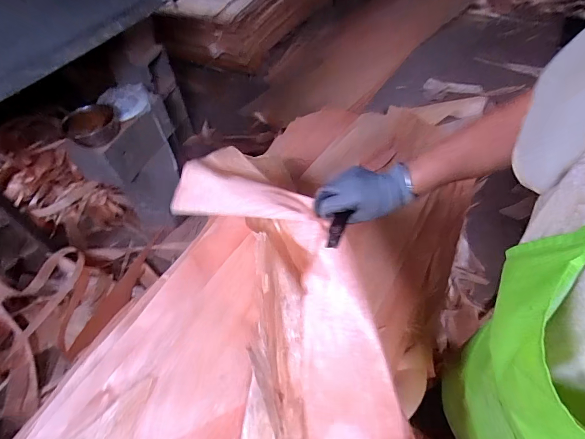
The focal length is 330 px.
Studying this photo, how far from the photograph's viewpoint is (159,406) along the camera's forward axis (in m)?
0.521

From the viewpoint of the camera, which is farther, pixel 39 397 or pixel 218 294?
pixel 39 397

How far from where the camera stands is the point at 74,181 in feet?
5.522

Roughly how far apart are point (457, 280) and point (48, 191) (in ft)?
6.147

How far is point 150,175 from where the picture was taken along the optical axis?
1.451 m

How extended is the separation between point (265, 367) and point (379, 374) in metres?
0.170

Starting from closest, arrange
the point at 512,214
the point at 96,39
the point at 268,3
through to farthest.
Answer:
the point at 96,39 → the point at 512,214 → the point at 268,3

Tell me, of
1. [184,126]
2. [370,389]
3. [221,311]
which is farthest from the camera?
[184,126]

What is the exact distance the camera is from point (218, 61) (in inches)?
93.15

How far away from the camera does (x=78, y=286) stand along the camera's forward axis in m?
1.394

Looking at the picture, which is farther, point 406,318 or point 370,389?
point 406,318

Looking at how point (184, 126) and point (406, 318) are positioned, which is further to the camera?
point (184, 126)

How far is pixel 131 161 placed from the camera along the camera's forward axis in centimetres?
136.3

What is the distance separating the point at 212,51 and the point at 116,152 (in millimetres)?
1300

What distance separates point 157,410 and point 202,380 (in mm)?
76

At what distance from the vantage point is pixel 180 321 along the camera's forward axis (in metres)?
0.614

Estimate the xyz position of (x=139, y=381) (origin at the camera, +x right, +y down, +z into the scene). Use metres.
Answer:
(-0.250, 0.264, 0.545)

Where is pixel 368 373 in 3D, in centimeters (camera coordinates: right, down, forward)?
(10.8, 21.9, 47.7)

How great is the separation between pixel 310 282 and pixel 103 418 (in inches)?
15.54

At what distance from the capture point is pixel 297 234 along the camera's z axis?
53.9 cm

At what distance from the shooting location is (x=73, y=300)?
1.360 m

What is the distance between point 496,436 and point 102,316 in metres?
1.374

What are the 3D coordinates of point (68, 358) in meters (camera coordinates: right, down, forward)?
(-0.851, 0.527, 1.272)
